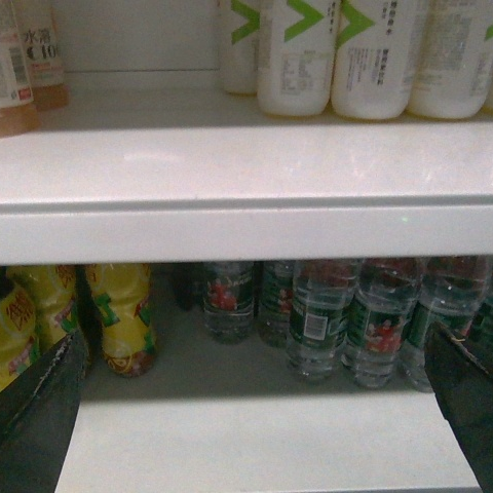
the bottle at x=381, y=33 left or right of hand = right
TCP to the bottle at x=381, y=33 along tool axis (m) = 0.274
